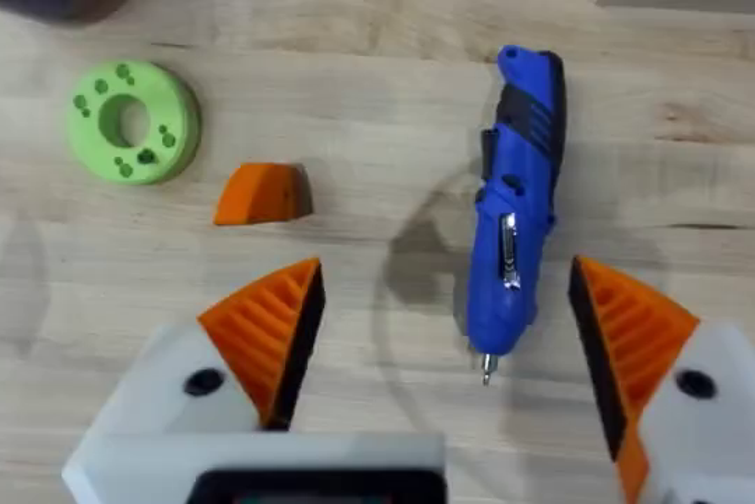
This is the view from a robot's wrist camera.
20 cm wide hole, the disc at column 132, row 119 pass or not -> Yes
